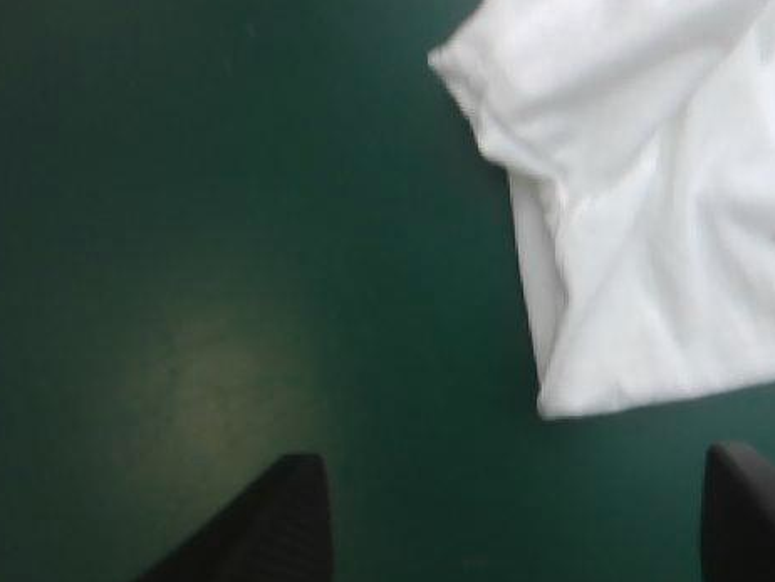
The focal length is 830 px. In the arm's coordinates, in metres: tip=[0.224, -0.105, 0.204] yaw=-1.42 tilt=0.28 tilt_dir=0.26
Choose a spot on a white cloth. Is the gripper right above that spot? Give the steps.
White cloth: pixel (770, 140)
Where the gripper would land: (525, 354)
Error right in the picture ≈ 0.073 m
Error up in the picture ≈ 0.063 m
Picture right, in the arm's axes = (cos(yaw), sin(yaw)) = (cos(-1.42), sin(-1.42)) = (0.150, -0.989)
Picture up, in the arm's axes = (-sin(yaw), cos(yaw)) = (0.989, 0.150)
Move = error right × picture right + error up × picture up = 0.073 × (0.150, -0.989) + 0.063 × (0.989, 0.150) = (0.073, -0.063) m
Goal = tip + move = (0.224, -0.105) + (0.073, -0.063) = (0.297, -0.168) m
Distance to move = √(0.073² + (-0.063)²) = 0.096 m
Lined up (within 0.02 m)? 0.096 ≥ 0.02, so no
